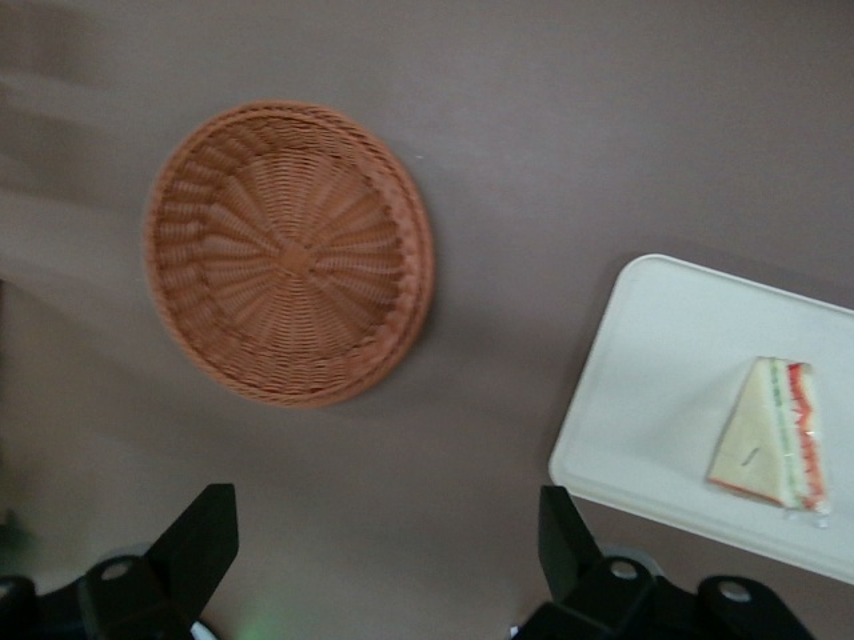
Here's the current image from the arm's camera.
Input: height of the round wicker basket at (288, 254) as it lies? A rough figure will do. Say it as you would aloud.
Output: fifty-eight millimetres
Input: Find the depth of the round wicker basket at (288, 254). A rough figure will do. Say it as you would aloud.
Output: five hundred thirty-five millimetres
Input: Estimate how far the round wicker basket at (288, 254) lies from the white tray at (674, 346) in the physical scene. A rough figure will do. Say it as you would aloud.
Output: four hundred one millimetres
